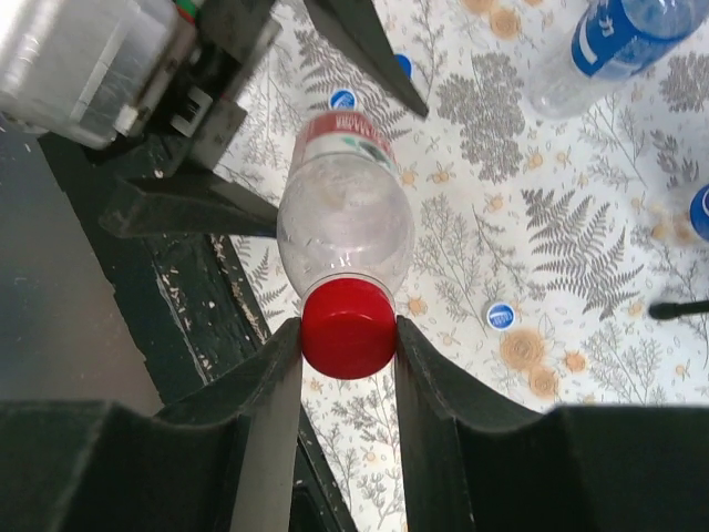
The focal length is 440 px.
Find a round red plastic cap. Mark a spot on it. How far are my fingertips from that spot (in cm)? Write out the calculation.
Where the fingertips would meet: at (350, 327), depth ≈ 14.9 cm
Round red plastic cap: at (348, 331), depth ≈ 13.5 cm
Ahead = object depth − fingertip depth = 13.5 − 14.9 = -1.4 cm
Right of the fingertips ≈ -0.1 cm
Down from the fingertips ≈ 0.0 cm
Distance = √(ahead² + right² + down²) = √((-1.4)² + (-0.1)² + 0.0²) = 1.4 cm
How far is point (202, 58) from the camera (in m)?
0.184
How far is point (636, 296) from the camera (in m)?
0.442
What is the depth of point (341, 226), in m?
0.163
